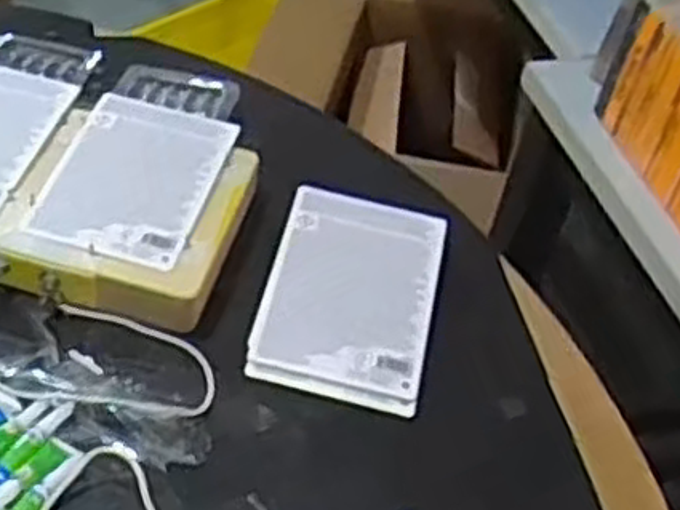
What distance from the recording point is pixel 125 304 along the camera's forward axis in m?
0.706

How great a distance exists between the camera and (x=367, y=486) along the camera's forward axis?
0.653 m

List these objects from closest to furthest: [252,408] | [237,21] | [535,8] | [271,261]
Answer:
[252,408]
[271,261]
[535,8]
[237,21]

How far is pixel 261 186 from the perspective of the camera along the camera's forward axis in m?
0.838

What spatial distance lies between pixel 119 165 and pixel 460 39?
3.507 feet

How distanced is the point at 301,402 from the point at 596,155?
369 millimetres

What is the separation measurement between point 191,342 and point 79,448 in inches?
4.45

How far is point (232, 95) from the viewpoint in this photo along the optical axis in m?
0.899

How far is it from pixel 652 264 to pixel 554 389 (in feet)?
0.582

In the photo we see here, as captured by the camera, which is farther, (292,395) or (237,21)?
(237,21)

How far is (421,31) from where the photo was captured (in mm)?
1770

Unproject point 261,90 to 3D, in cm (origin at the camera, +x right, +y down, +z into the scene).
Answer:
(-6.9, -14.4, 91.8)

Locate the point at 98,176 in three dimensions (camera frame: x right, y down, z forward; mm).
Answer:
(-178, -58, 755)

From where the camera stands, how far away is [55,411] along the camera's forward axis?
64.4 centimetres

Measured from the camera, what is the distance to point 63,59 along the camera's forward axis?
0.908 m

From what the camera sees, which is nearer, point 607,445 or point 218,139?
point 607,445

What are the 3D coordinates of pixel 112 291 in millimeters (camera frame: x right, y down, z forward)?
(-155, 25, 700)

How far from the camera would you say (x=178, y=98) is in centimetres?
89.6

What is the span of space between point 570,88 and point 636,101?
0.088 metres

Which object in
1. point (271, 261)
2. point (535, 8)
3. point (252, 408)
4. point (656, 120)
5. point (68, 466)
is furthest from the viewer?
point (535, 8)

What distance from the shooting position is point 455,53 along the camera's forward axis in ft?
5.735

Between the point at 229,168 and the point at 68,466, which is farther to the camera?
the point at 229,168

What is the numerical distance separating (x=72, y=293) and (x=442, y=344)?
0.257m
